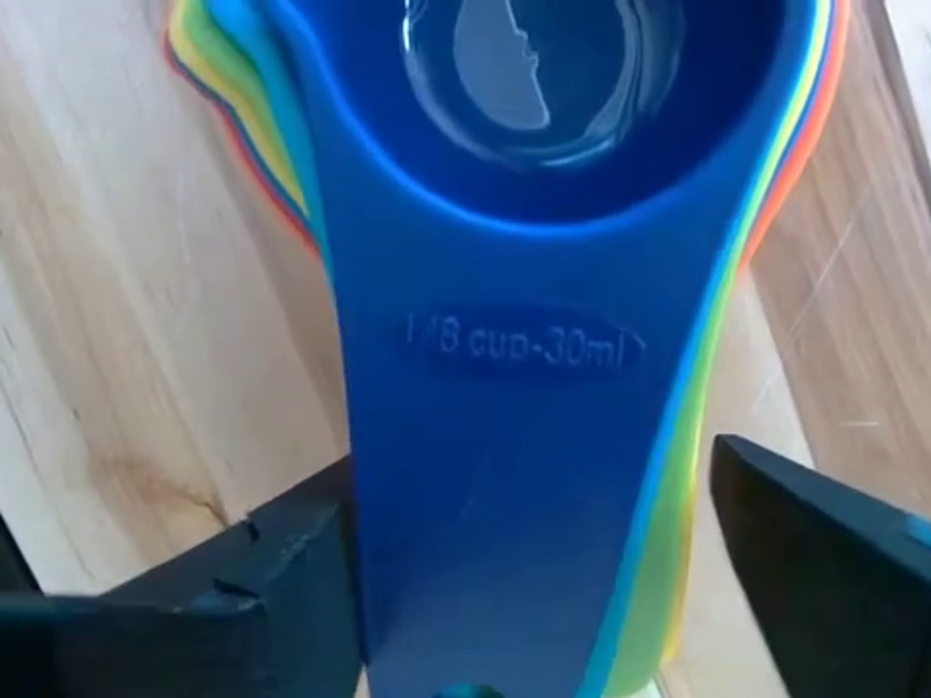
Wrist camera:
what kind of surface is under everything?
A light wooden surface
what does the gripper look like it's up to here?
Handling nested measuring cups
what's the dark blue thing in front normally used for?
Measuring out ingredients
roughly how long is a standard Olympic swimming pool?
50 metres
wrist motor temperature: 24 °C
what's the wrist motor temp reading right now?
The wrist motor is at 24 °C.
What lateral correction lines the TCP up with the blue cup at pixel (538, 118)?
0.6 centimetres left
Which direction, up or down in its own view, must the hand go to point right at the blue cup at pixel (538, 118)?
up
